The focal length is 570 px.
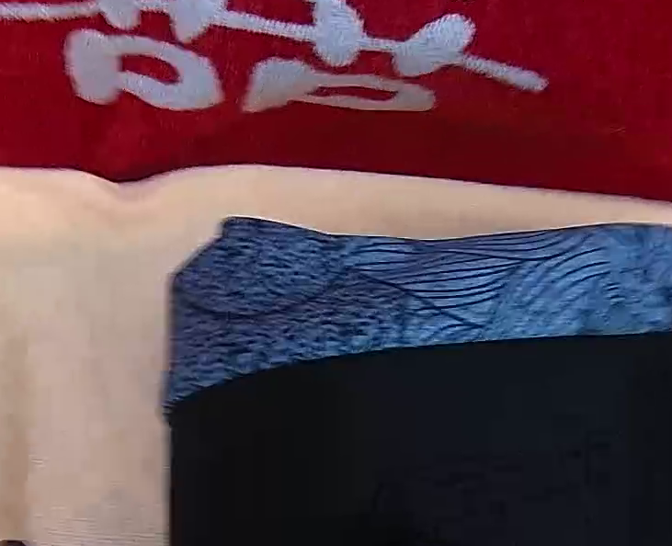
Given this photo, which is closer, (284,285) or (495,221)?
(284,285)

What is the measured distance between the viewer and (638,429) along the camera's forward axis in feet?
0.45

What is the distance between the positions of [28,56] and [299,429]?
163 mm

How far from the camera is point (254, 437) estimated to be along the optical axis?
0.12 metres

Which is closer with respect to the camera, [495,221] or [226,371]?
[226,371]

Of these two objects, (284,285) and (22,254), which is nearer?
(284,285)

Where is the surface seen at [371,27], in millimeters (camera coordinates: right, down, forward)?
(14, -80, 173)

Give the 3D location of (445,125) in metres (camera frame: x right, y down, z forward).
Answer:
(0.042, -0.056, 0.208)

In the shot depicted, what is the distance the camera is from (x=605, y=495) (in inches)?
5.02

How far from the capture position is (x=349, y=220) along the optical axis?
0.22 metres

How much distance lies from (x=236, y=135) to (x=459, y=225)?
91 mm

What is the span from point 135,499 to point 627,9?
23.8cm

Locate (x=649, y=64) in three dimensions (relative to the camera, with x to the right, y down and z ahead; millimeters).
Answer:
(120, -83, 183)

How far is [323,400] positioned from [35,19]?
0.523 feet

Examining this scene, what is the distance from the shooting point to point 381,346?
13.0cm

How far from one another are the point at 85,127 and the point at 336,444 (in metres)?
0.16

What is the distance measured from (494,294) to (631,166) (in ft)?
0.45

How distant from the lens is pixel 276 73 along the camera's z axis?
0.618ft

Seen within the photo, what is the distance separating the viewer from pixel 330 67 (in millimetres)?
186

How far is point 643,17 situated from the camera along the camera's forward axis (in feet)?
0.55

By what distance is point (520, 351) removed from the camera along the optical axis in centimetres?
13.7
